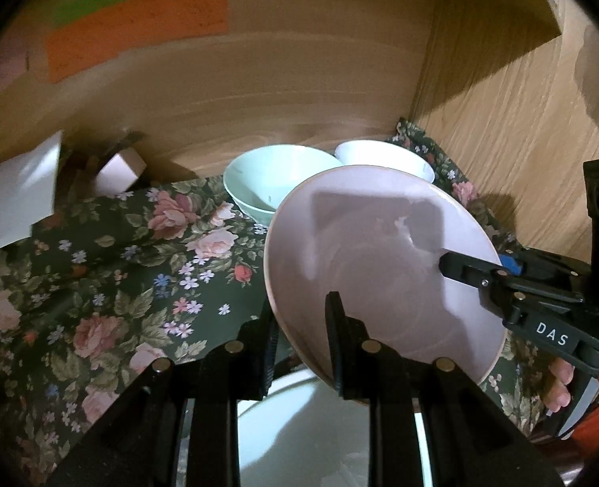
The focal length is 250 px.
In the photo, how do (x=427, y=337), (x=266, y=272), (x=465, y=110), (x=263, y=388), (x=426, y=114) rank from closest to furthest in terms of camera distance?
1. (x=263, y=388)
2. (x=266, y=272)
3. (x=427, y=337)
4. (x=465, y=110)
5. (x=426, y=114)

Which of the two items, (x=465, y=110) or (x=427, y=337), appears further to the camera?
(x=465, y=110)

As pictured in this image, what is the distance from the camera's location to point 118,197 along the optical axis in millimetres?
178

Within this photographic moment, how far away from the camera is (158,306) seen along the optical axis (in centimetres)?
19.0

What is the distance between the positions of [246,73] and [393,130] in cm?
28.4

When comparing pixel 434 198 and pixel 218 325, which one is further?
pixel 218 325

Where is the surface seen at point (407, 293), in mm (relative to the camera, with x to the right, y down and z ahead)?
(80, 38, 167)

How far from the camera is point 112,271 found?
0.20 m

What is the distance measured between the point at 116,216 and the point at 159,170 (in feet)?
0.36

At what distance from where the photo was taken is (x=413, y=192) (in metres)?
0.17

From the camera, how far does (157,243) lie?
0.23 metres

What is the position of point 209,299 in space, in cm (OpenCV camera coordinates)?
(-8.0, 5.0, 20.4)

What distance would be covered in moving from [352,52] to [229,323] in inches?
13.84

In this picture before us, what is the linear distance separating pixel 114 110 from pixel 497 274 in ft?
1.20

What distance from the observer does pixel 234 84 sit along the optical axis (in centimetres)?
22.9

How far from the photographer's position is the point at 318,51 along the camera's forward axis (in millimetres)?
234

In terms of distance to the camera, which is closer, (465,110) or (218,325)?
(218,325)

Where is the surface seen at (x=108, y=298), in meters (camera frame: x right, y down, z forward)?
(-0.191, 0.056, 0.185)

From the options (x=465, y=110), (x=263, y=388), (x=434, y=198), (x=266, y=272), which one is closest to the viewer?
(x=263, y=388)

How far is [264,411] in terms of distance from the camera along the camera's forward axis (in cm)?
12.8

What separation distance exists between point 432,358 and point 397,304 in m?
0.05

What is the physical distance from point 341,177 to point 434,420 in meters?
0.15

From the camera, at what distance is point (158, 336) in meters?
0.17
